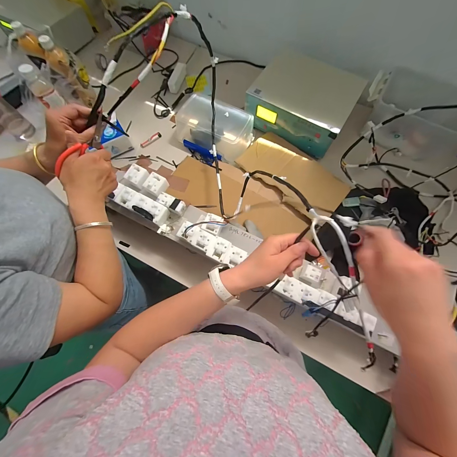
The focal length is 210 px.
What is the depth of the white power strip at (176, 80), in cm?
83.1
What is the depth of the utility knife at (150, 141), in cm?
75.4
